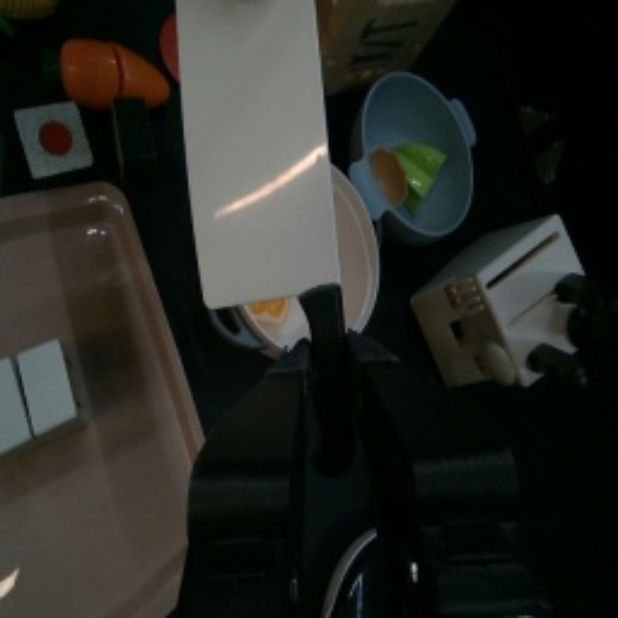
Question: Which is nearer to the camera, would you say: the surface at [358, 269] or the surface at [459, 211]?
Answer: The surface at [358, 269]

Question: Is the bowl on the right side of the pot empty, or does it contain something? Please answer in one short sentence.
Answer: The bowl contains some items.

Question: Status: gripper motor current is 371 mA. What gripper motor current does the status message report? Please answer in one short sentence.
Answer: The reported gripper motor current is 371 mA.

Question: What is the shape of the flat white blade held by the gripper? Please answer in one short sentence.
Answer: The blade is rectangular.

Question: Checking: how far is the surface at [162, 245] from my camera right now?
Answer: 11.9 inches

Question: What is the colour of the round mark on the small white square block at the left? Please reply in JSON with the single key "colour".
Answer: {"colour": "red"}

Question: How far from the camera would you say the blue bowl near [409, 146] is?
Answer: 14.3 inches

Question: I'd like to know which is nearer the camera: the surface at [426, 235] or the surface at [30, 558].
Answer: The surface at [30, 558]

